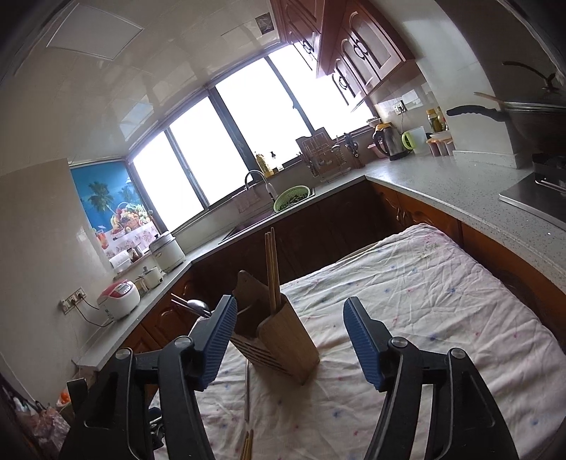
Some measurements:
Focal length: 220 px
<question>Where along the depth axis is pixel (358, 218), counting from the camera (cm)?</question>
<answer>135.2 centimeters from the camera.</answer>
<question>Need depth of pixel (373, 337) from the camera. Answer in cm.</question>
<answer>Looks like 7.8 centimeters.</answer>
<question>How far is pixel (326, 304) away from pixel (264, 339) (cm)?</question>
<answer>Estimated: 22.5 centimeters.</answer>
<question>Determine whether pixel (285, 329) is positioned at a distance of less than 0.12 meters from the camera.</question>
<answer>no</answer>
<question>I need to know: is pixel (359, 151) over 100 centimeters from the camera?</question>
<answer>yes</answer>
